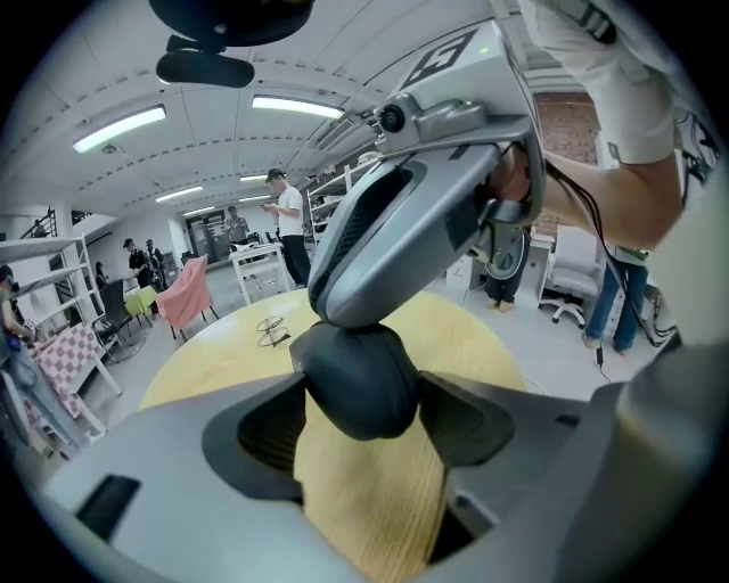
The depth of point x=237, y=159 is 2.946 m.
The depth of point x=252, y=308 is 0.433 m.
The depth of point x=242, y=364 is 0.231 m.
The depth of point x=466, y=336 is 0.252 m.
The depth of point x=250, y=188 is 4.945 m.
